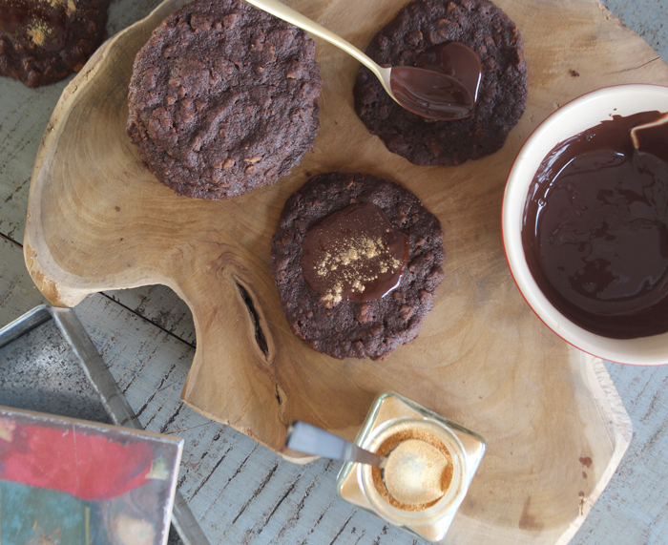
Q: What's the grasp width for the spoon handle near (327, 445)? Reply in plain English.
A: Somewhere near 1.0 centimeters.
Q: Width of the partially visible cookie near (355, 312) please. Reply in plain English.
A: It's about 8.1 centimeters across.
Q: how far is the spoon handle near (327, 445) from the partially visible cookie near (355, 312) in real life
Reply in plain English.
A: I'd say 7.0 centimeters.
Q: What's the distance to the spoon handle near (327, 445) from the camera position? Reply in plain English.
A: Roughly 22.5 centimeters.
